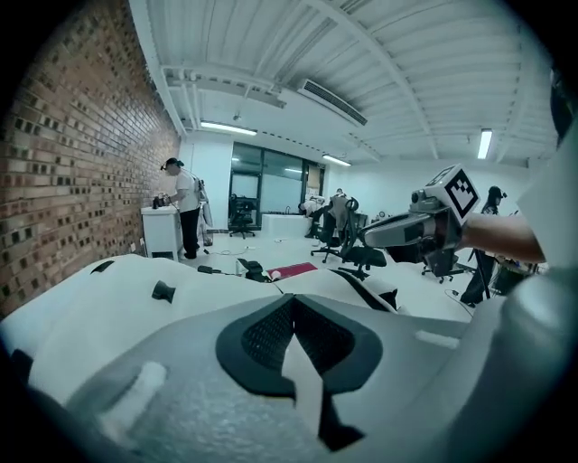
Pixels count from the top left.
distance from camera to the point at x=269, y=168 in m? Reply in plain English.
It's about 4.12 metres away.
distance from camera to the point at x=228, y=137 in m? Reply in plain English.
It's about 3.13 metres away.
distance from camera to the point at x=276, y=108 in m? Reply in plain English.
It's about 2.26 metres away.
